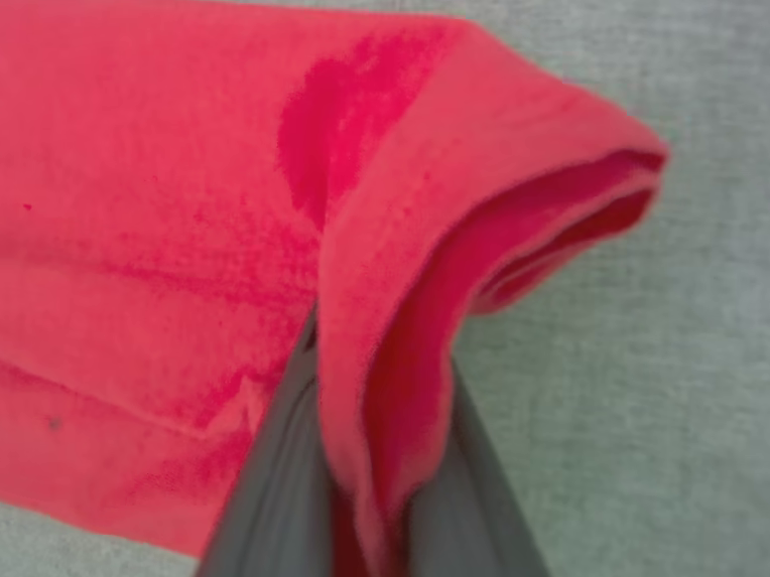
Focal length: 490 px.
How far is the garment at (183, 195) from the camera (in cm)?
12.4
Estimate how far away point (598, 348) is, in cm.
10.3
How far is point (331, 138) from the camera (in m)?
0.107
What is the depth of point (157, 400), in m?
0.120
